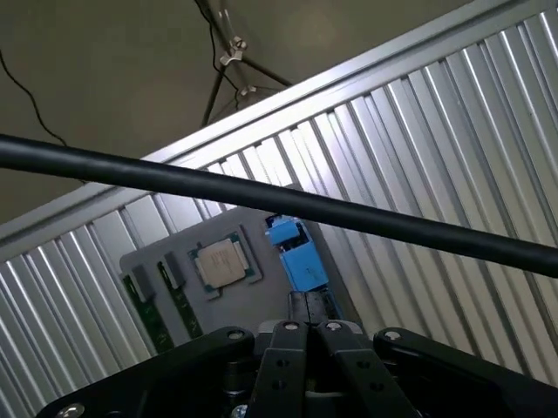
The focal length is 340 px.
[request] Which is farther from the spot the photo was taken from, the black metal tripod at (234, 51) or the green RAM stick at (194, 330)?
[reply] the black metal tripod
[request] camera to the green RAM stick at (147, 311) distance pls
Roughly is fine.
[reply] 13 inches
